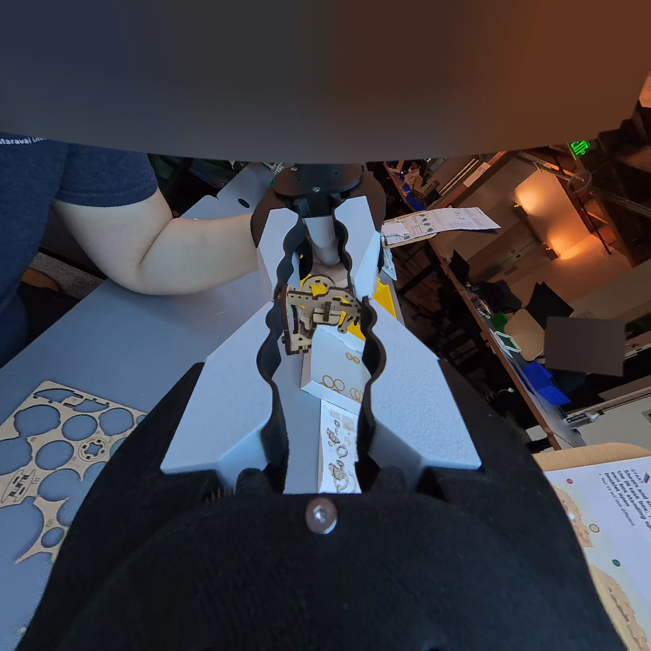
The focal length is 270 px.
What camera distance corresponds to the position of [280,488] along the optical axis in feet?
1.158

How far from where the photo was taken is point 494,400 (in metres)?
1.725

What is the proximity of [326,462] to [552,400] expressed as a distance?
6.894ft

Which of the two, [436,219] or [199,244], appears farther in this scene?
[436,219]

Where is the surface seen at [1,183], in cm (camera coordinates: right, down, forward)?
(-24.2, -10.6, 20.4)

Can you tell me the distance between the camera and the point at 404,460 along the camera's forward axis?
0.065 m

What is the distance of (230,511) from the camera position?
0.051 m

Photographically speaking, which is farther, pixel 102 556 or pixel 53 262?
pixel 53 262

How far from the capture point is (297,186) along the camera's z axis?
21.3 centimetres

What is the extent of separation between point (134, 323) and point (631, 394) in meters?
4.730

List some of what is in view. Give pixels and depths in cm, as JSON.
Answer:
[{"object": "white box", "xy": [334, 370], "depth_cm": 57.8}, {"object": "model", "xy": [320, 313], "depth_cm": 14.5}]

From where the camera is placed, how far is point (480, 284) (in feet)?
10.447

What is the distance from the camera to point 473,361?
2485 mm

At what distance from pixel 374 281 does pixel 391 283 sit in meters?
1.119

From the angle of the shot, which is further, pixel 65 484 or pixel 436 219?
pixel 436 219

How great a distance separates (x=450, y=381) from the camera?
8.5cm

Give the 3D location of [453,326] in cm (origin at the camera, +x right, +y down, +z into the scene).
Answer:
(119.9, 0.5, 256.6)

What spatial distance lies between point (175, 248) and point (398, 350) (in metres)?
0.348
